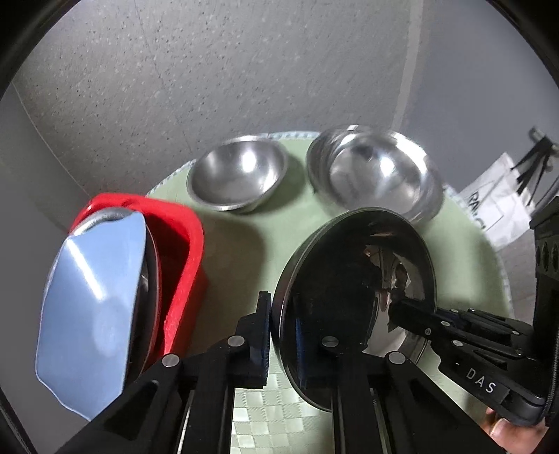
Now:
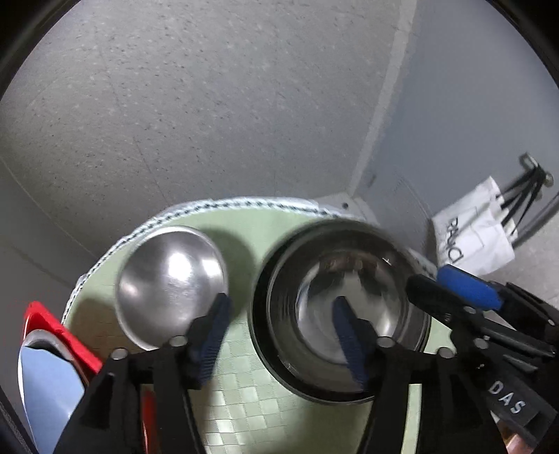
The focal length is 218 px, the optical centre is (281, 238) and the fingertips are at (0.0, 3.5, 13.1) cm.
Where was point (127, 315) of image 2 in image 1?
[200, 193]
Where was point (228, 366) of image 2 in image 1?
[278, 231]
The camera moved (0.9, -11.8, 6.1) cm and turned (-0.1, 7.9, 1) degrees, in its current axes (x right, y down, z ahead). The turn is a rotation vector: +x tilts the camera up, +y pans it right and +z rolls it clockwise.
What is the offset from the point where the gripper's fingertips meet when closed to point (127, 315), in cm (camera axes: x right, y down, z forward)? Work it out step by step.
Match in image 1: (200, 193)
Lens distortion: too large to triangulate
Depth by eye: about 15.9 cm
Right of the camera: about -14.6 cm
Down from the camera: about 7.3 cm
From the fingertips = (right, down, depth) - fingertips = (-14.6, 7.3, 15.9) - (0.0, 3.5, 13.1) = (-14.6, 3.8, 2.8) cm
Would closing now pinch that exact spot? no
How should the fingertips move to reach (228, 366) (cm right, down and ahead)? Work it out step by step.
Match in image 1: (278, 231)
Lens distortion: too large to triangulate
Depth by eye: about 17.7 cm
Right of the camera: about -5.0 cm
Down from the camera: about 12.1 cm
From the fingertips = (right, down, depth) - fingertips = (-5.0, 12.1, 17.7) - (0.0, 3.5, 13.1) = (-5.0, 8.6, 4.6) cm
Would closing now pinch that exact spot? no
